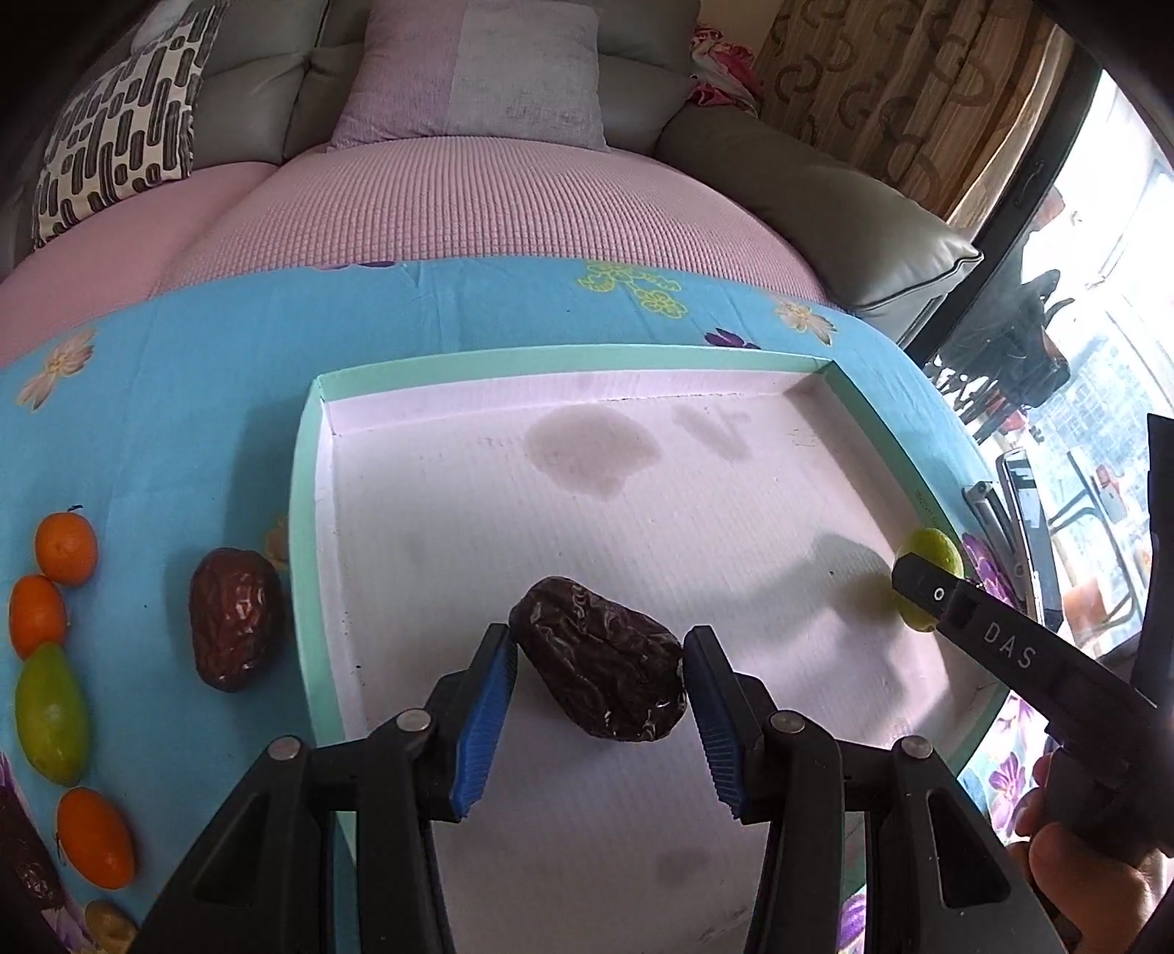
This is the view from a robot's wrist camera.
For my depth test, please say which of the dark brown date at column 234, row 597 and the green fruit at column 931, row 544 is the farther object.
green fruit

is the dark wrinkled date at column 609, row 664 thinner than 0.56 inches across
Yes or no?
no

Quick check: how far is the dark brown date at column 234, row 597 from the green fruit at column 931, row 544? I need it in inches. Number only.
10.5

